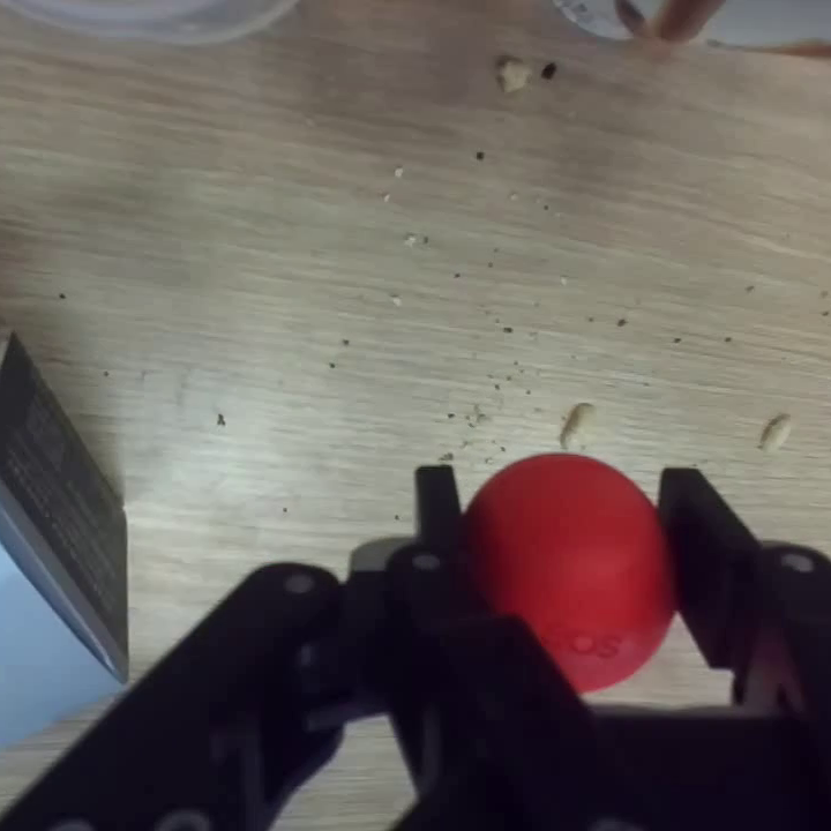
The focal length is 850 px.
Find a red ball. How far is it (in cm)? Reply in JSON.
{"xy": [568, 549], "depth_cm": 14.2}
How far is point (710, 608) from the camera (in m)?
0.142
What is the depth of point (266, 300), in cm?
25.6
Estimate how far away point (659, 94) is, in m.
0.265
